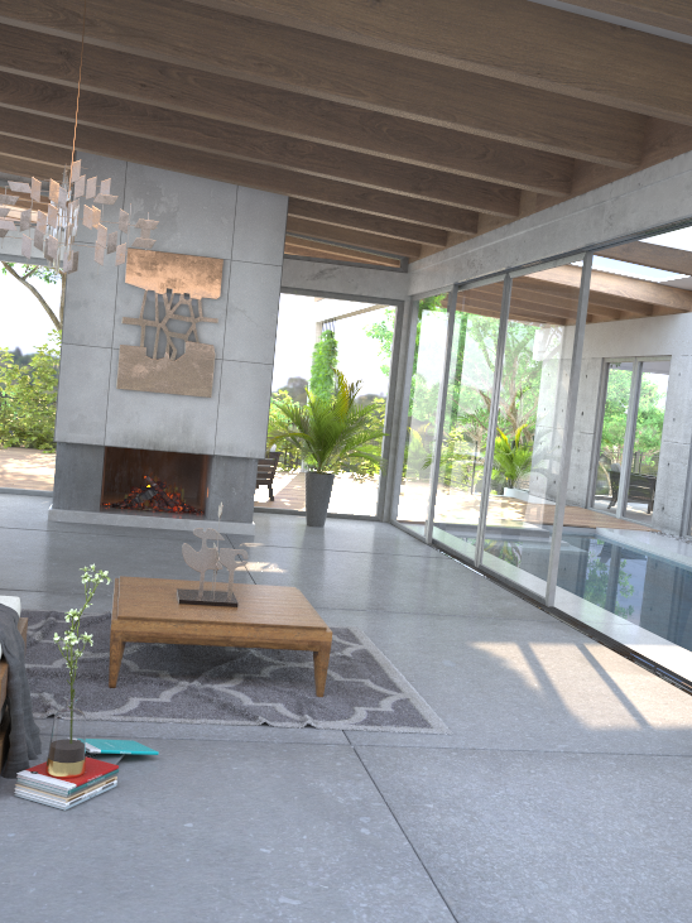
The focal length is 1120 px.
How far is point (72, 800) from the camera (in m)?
3.906
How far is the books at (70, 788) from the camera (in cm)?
393.0
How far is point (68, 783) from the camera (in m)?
3.917
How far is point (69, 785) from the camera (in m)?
3.914
